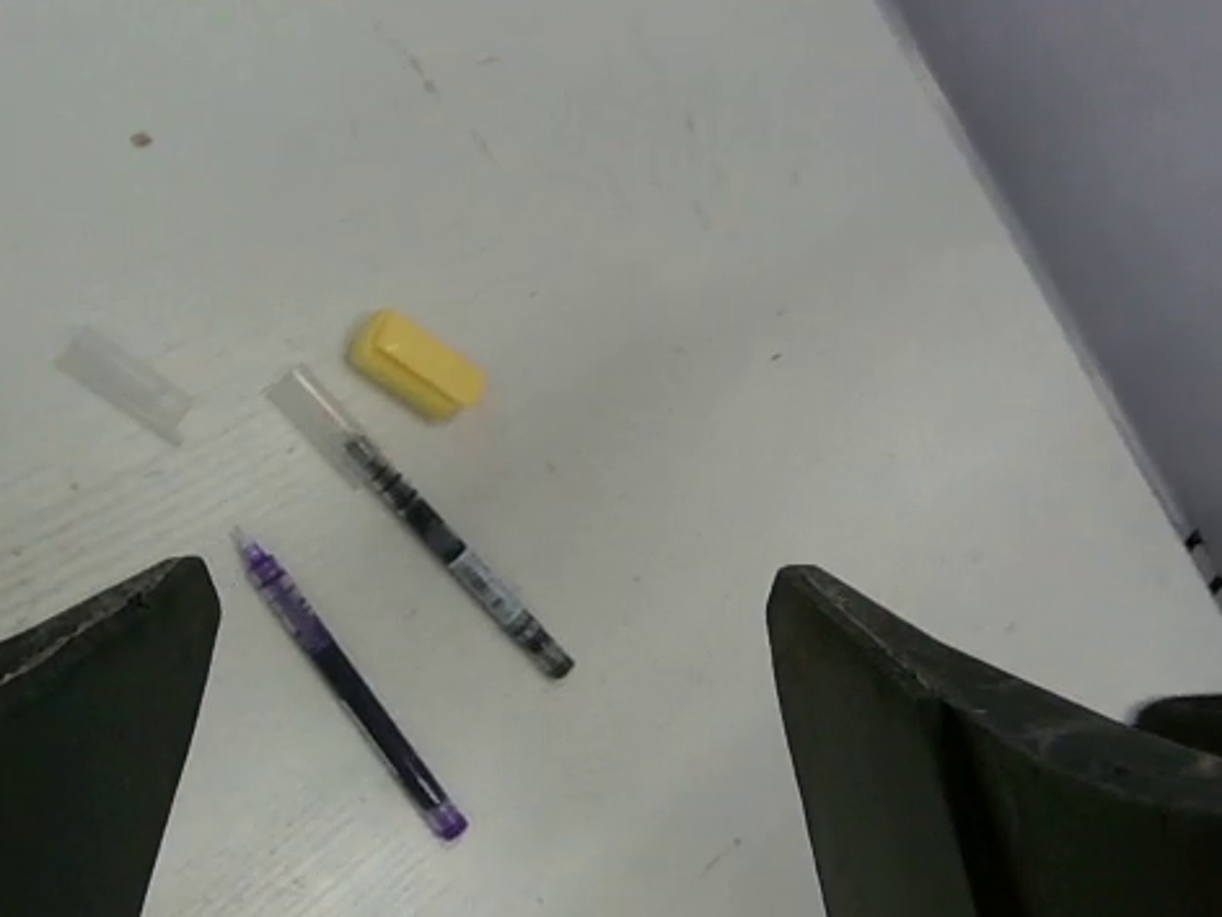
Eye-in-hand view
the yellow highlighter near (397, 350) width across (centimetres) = 2.4
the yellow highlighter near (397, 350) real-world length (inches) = 1.8
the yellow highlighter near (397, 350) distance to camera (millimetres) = 344
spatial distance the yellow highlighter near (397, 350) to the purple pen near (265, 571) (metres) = 0.085
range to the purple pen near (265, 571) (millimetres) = 319
